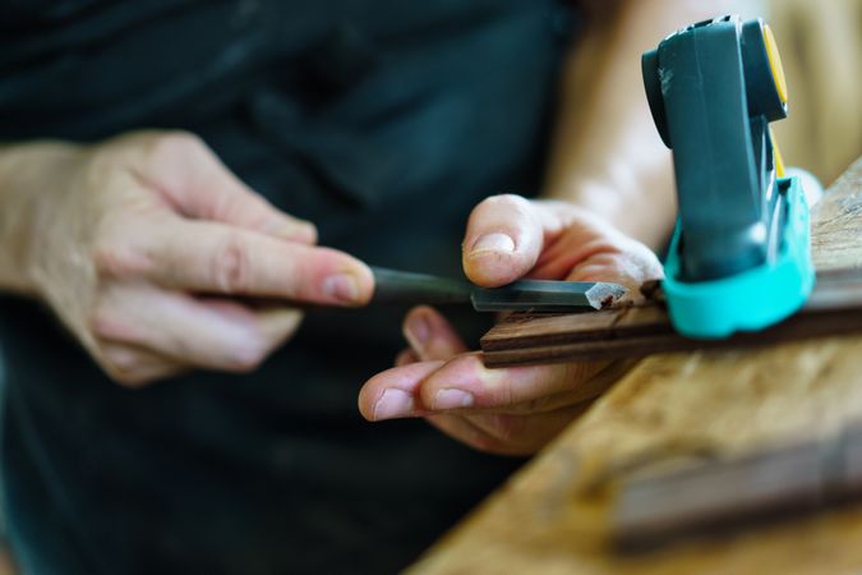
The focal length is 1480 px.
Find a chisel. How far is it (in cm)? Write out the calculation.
Pixel: (494, 295)
Opposite edges: (374, 288), (620, 298)
Apparent size = sqrt((620 - 374)^2 + (298 - 288)^2) = 246 px
Actual size ≈ 7.8 cm
Distance = focal length * actual size / apparent size = 1480 * 7.8 / 246 = 46.9 cm
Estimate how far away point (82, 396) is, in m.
0.707
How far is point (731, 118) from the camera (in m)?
0.418
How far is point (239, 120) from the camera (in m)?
0.667
